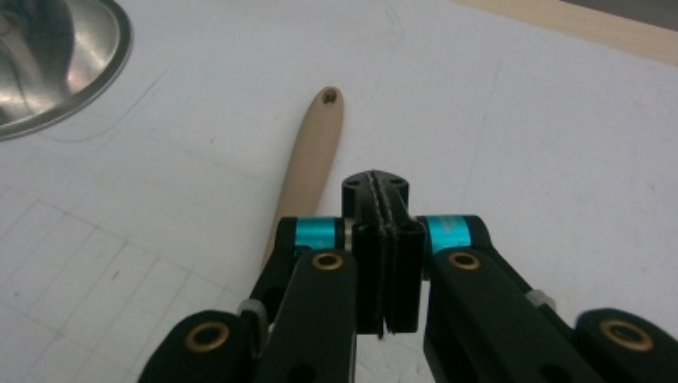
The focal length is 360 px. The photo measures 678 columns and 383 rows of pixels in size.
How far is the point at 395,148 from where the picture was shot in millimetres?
207

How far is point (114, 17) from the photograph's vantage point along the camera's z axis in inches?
9.80

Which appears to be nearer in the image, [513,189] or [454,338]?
[454,338]

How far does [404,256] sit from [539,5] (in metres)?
0.281

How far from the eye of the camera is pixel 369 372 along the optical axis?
0.502 feet

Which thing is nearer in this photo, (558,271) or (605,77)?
(558,271)

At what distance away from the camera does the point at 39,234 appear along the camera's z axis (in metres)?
0.179

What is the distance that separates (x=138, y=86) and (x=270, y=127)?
9.2cm

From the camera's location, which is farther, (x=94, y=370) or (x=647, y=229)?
(x=647, y=229)

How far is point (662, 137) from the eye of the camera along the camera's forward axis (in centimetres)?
21.5

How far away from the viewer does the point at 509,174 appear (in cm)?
20.0

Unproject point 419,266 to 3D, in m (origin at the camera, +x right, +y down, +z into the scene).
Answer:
(0.017, 0.016, 0.077)

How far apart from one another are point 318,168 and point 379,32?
121mm

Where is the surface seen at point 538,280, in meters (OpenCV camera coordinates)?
(0.095, 0.042, 0.173)

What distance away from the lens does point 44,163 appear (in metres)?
0.199

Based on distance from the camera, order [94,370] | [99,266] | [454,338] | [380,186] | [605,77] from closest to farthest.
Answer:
[454,338], [380,186], [94,370], [99,266], [605,77]

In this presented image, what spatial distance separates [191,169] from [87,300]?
79 mm

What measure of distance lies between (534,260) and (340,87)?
14.6 cm

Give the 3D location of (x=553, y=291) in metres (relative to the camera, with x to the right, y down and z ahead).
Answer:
(0.100, 0.047, 0.171)

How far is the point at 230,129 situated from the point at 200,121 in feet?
0.065

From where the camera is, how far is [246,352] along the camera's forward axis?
0.177ft

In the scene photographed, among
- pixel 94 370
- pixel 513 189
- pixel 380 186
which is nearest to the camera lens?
pixel 380 186

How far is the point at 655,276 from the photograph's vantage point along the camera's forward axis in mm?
175
